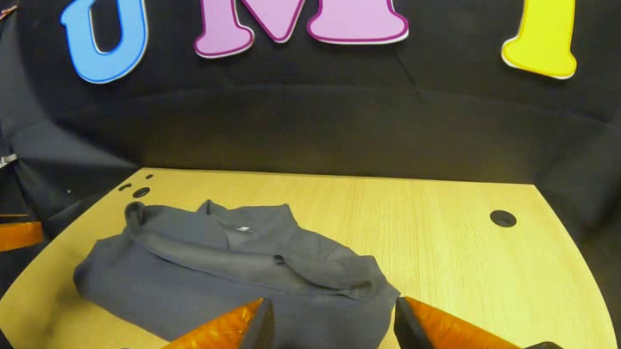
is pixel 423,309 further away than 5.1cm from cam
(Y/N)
Y
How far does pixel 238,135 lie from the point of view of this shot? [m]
~0.564m
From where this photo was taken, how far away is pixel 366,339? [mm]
~248mm
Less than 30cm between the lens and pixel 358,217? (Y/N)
N
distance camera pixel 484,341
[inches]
~3.0in
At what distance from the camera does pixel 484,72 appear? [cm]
~35.3cm
